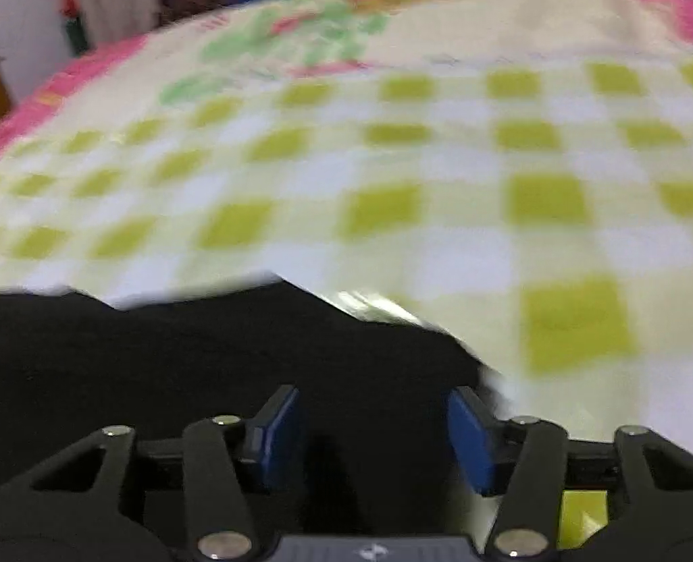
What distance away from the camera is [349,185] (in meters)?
0.365

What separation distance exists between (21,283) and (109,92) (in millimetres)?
560

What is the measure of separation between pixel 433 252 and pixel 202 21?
1.113 metres

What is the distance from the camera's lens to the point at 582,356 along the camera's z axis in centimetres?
20.4

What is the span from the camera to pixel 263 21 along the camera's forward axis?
924 mm

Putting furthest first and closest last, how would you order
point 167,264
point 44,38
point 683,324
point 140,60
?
1. point 44,38
2. point 140,60
3. point 167,264
4. point 683,324

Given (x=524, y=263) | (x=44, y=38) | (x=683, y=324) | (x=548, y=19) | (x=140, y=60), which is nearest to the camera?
(x=683, y=324)

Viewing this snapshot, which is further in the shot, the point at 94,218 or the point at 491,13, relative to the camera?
the point at 491,13

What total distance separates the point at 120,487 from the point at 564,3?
0.773 metres

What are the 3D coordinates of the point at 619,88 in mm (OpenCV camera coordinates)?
(266, -191, 415)

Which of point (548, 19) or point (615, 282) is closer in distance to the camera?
point (615, 282)

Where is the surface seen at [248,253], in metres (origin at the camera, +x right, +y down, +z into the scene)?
(-0.066, -0.018, 0.330)

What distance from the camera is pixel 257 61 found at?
66.7 cm

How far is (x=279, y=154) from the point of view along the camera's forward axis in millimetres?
427

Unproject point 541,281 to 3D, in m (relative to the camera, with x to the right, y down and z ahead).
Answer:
(0.101, 0.000, 0.247)

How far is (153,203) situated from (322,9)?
643 millimetres

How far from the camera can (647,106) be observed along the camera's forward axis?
386mm

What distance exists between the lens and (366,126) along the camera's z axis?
0.432 m

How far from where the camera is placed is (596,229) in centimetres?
27.0

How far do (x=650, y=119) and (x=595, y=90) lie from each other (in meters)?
0.072

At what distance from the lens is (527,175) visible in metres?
0.326

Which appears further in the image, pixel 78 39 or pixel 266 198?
pixel 78 39

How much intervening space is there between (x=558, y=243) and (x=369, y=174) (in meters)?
0.156
